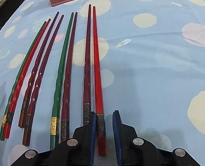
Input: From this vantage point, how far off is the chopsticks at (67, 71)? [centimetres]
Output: 17 cm from the camera.
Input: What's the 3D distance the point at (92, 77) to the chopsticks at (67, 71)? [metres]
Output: Roughly 0.03 m.
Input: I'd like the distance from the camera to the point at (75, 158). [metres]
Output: Maybe 0.07 m.
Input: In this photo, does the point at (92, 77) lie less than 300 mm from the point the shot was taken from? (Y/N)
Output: Y
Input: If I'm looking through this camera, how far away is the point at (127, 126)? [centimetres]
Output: Somewhere near 9 cm.
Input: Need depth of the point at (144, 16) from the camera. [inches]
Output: It's 7 in away.
